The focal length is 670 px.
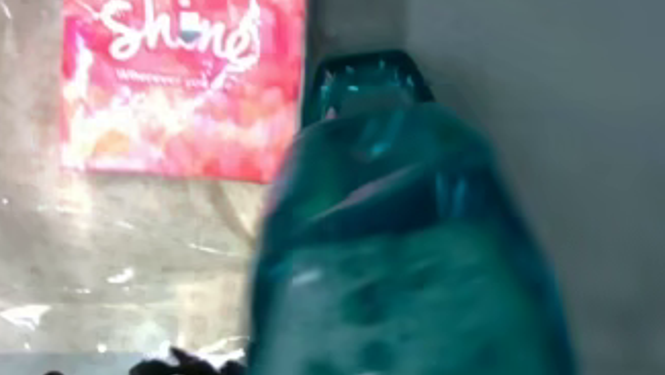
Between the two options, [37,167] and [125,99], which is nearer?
[125,99]

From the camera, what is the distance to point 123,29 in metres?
0.159

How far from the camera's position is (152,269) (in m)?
0.195

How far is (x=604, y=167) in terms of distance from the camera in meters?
0.191

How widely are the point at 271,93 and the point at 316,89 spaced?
0.080 ft

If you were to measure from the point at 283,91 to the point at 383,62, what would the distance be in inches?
1.45

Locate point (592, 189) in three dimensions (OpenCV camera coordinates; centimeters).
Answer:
(7.9, 0.1, 19.4)

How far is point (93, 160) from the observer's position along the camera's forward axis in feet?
0.556

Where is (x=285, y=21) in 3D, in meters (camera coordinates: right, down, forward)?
(-0.010, -0.039, 0.158)

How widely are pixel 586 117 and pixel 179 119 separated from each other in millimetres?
113

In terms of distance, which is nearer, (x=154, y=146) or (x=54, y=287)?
(x=154, y=146)

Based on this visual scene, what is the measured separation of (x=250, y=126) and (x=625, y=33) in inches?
4.22

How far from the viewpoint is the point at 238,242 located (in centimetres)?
19.1

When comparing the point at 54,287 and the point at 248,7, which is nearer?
the point at 248,7

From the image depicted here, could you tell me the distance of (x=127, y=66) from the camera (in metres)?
0.162

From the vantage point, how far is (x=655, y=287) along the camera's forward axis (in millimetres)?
201

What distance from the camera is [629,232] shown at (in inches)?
7.73

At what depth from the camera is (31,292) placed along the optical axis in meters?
0.200

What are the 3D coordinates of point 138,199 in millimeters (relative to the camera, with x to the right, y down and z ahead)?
(-51, 3, 185)

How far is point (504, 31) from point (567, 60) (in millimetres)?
20
